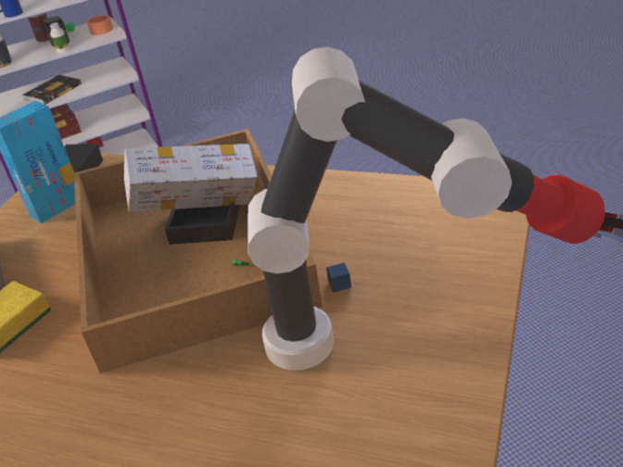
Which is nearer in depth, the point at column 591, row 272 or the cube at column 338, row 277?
The cube at column 338, row 277
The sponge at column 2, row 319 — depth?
952 mm
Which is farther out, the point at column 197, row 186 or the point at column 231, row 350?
The point at column 197, row 186
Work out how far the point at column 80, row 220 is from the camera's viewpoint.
1046 mm
